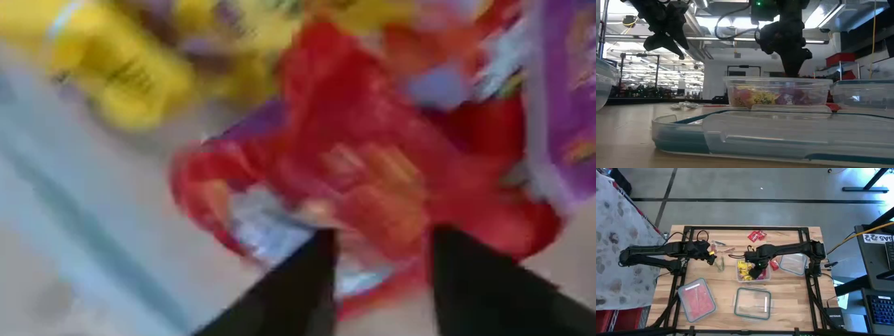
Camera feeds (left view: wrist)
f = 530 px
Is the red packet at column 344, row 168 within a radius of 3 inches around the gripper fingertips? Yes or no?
Yes.
